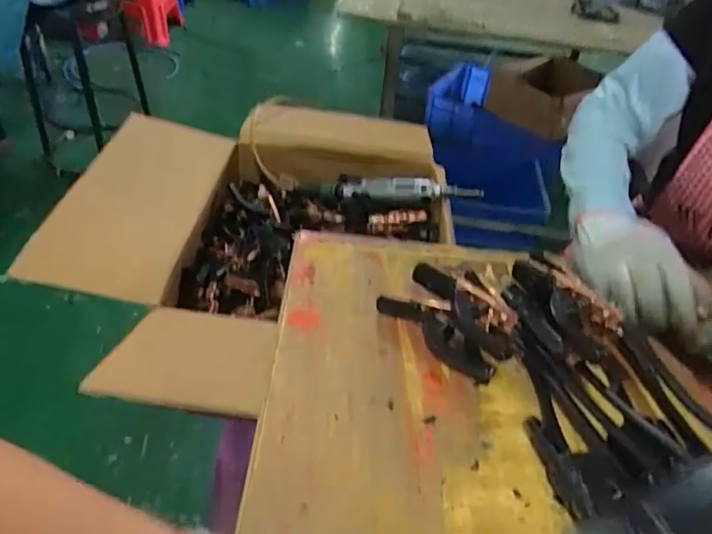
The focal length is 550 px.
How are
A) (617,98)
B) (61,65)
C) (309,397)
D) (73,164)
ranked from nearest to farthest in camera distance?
(309,397)
(617,98)
(73,164)
(61,65)

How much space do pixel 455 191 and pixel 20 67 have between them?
1755 mm

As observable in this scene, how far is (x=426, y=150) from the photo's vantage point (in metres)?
0.958

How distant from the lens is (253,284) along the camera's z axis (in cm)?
77.3

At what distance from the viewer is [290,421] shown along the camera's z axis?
428 millimetres

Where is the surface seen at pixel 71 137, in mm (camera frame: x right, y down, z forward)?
(-1054, -481, 2071)

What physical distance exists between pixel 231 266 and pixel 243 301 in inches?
2.31

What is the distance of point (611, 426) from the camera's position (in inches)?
16.17

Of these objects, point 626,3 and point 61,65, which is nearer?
point 626,3

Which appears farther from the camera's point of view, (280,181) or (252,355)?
(280,181)

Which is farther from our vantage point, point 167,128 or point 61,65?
point 61,65

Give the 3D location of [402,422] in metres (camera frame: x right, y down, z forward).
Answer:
(0.036, 0.121, 0.431)

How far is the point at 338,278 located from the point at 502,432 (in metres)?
0.221

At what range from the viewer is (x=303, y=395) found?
0.447m

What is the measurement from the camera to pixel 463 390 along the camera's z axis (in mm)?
461

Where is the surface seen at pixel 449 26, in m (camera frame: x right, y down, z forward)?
(0.235, -0.607, 1.371)

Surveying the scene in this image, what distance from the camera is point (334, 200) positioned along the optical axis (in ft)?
3.117

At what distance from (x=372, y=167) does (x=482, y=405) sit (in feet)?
1.967

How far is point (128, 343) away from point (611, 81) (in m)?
0.661

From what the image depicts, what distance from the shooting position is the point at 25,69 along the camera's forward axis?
1995mm

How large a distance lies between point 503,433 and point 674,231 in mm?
409

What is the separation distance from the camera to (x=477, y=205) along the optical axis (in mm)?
1772

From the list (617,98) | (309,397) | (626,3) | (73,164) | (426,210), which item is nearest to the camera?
(309,397)
